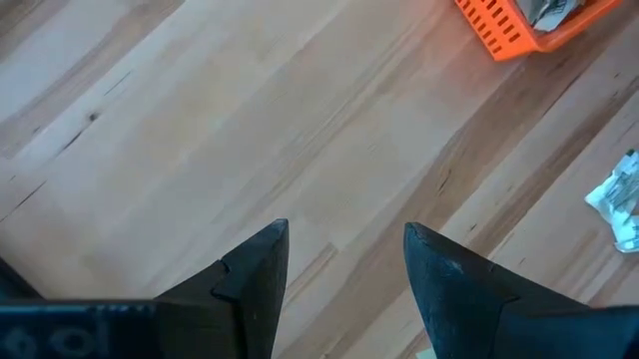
**what sideways move puts the gripper in line with the bin at x=519, y=24?**
121 millimetres right

**how far do I still have to push forward to be even with the bin at x=519, y=24**
139 millimetres

